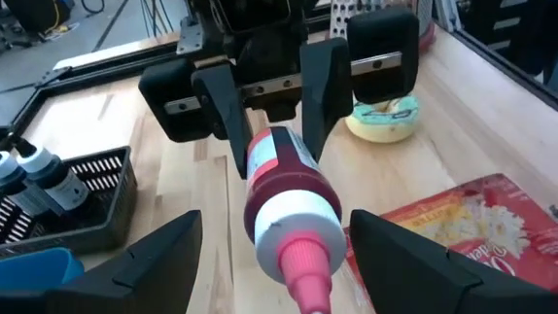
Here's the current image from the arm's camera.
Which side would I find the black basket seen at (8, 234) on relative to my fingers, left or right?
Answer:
Left
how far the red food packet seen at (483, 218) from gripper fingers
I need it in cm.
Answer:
About 22.8cm
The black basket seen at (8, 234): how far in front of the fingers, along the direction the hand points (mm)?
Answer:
About 196mm
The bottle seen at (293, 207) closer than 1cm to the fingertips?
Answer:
Nope
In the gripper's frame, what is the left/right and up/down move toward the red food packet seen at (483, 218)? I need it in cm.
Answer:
17.7cm to the right and 6.9cm down
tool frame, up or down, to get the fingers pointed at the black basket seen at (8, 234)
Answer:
Down
